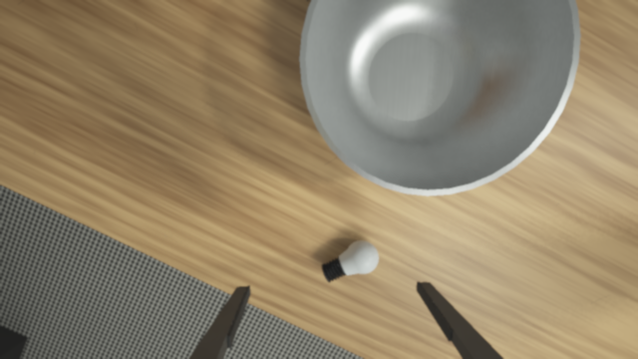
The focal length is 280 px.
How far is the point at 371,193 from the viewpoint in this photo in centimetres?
19.7

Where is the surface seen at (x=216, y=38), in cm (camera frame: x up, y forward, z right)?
(9.2, 18.2, -6.7)

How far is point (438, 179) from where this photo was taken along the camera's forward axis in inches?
6.20

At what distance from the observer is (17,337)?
103.4 centimetres

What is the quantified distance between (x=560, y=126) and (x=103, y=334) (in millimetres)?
1440

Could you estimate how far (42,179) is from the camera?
0.199m

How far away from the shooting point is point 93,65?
7.32 inches

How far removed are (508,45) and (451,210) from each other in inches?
4.24

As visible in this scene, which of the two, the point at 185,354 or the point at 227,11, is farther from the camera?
the point at 185,354

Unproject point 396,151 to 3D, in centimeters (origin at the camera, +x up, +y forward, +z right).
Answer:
(1.8, 17.7, 4.9)

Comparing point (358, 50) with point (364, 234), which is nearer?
point (358, 50)

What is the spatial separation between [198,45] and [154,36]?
3.0cm

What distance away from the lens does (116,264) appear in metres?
0.998

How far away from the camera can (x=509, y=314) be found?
211 millimetres

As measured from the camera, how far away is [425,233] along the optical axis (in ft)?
0.660

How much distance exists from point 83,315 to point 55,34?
1258mm

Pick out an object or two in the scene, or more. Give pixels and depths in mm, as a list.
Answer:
- bulb [352, 261]: 185 mm
- bowl [437, 85]: 180 mm
